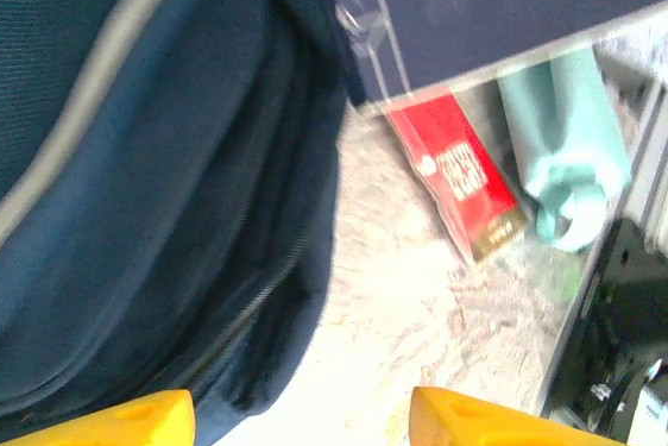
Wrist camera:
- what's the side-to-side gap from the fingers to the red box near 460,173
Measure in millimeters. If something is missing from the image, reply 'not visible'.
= right: 116
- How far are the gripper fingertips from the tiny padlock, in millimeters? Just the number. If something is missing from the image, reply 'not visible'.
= not visible
